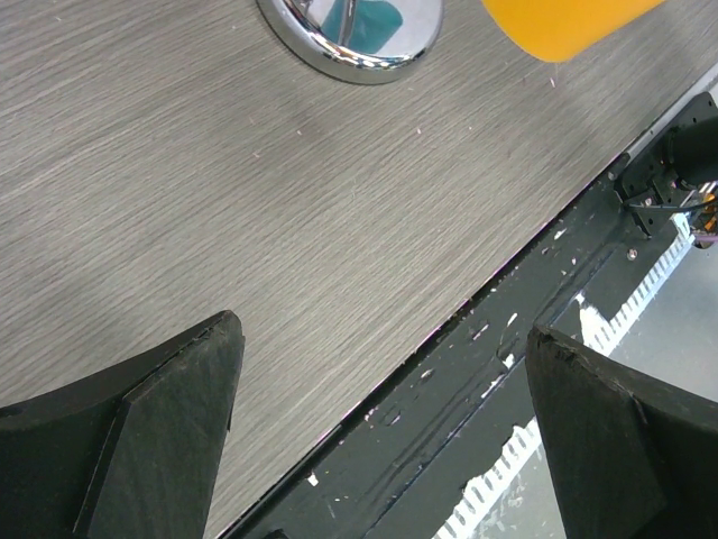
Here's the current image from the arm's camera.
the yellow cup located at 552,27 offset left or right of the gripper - Right 6.0 centimeters
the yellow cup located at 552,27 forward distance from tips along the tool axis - 9.7 centimeters
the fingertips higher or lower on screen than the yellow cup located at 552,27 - Lower
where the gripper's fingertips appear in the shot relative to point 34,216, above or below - Below
